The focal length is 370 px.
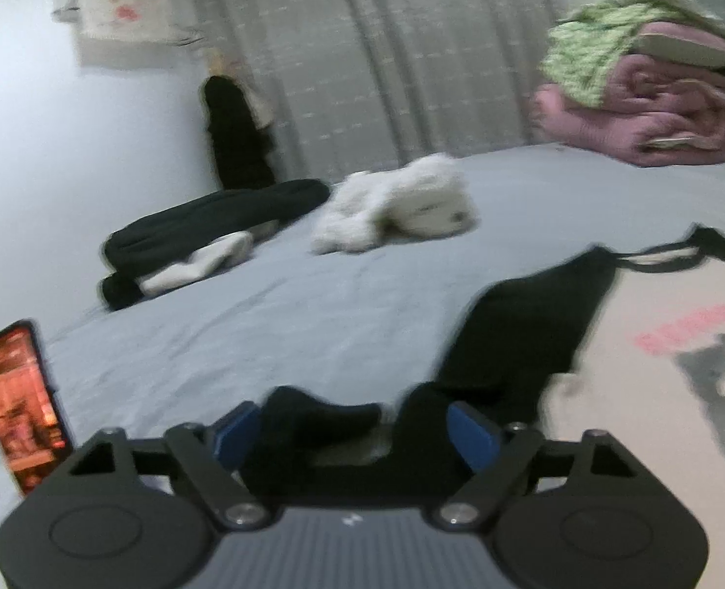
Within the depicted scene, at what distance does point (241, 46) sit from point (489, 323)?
2591 millimetres

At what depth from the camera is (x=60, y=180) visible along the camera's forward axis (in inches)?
45.41

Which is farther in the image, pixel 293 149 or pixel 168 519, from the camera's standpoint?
pixel 293 149

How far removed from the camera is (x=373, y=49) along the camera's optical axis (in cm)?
187.6

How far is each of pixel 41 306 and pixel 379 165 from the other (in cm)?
200.6

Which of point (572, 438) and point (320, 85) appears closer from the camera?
point (572, 438)

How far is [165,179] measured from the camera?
1.780 m

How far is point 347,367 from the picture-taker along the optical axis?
0.888 feet

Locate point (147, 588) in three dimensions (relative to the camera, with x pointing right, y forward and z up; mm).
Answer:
(-31, 32, -41)

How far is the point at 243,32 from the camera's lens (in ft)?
6.265

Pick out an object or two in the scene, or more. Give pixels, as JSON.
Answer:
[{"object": "lit phone", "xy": [22, 406]}]

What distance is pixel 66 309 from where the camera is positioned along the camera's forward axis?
1.165 m

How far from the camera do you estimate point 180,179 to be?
189.6 centimetres

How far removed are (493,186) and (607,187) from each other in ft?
0.807

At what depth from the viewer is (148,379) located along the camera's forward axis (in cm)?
33.4

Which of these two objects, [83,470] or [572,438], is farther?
[572,438]

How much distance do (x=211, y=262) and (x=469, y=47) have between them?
6.731 ft

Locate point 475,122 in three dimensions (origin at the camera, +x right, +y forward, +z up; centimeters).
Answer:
(69.3, 199.8, 106.7)
